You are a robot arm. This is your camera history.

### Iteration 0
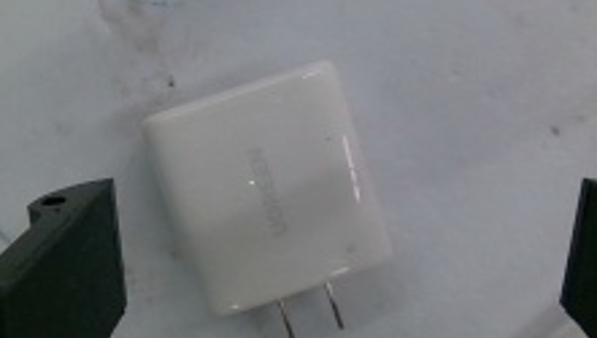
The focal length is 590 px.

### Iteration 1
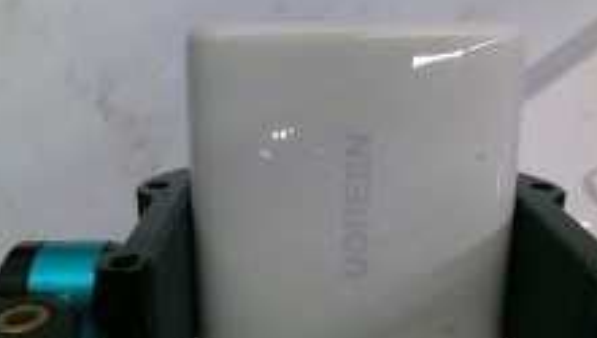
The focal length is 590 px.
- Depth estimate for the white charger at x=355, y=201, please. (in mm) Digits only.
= 86
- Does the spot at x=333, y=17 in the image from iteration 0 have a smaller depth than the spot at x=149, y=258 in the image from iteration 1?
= nope
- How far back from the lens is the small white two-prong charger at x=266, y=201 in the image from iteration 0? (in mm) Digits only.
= 146
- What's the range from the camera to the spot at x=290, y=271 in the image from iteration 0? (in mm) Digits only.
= 148
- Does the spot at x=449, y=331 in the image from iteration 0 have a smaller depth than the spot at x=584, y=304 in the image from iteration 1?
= nope
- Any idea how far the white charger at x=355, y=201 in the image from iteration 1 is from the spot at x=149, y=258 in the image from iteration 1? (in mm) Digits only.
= 31
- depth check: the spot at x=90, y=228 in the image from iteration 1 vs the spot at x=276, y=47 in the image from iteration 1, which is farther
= spot at x=90, y=228 in the image from iteration 1
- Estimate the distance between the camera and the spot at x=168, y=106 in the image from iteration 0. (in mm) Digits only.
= 157
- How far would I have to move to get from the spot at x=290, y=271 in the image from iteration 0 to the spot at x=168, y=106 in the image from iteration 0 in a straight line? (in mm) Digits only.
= 54
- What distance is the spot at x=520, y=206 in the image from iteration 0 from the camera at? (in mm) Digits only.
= 163
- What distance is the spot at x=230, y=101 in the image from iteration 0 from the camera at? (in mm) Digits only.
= 144
